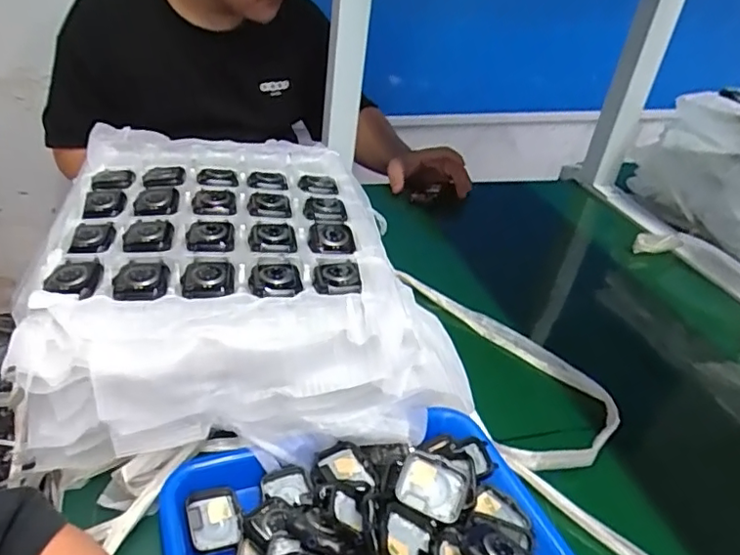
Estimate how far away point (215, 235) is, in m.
0.50
